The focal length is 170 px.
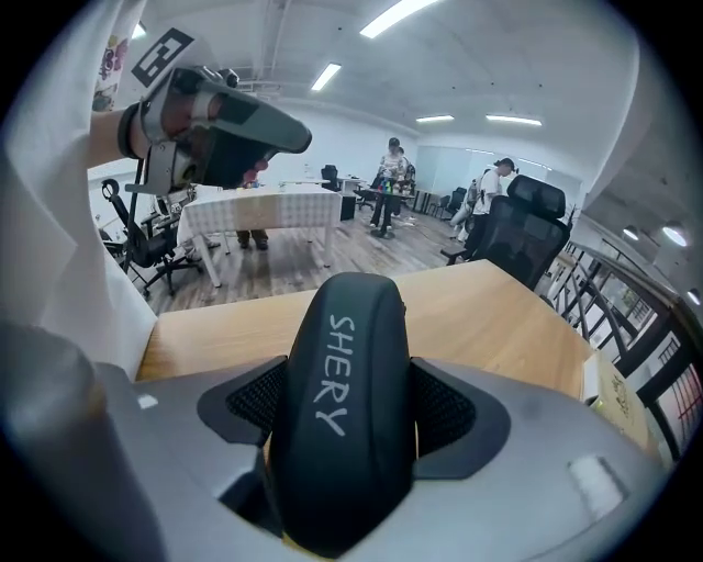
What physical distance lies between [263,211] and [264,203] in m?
0.060

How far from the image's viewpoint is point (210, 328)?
0.169 meters

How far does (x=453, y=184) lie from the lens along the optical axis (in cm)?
409.7

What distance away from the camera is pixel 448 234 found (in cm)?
355.2

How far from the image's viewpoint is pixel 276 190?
4.079 ft

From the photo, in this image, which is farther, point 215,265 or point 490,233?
point 215,265

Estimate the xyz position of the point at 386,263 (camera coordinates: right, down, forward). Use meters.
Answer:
(0.444, -0.165, 2.019)

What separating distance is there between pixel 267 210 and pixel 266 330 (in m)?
1.245

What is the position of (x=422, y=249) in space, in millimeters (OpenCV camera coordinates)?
(1171, -449, 2540)

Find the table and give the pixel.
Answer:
(483, 319)

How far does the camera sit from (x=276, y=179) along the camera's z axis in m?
4.047

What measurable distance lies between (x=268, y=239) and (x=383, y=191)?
6.324 feet

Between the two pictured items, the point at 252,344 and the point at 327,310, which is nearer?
the point at 327,310

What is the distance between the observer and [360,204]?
451.1cm

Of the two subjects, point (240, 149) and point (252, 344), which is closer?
point (240, 149)

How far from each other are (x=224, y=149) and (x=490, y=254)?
49.47 inches

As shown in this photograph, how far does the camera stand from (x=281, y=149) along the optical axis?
0.388 ft

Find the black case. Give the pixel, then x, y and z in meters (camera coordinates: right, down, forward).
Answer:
(343, 328), at (-0.004, 0.027, 0.085)

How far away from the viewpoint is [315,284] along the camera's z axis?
1.549 metres
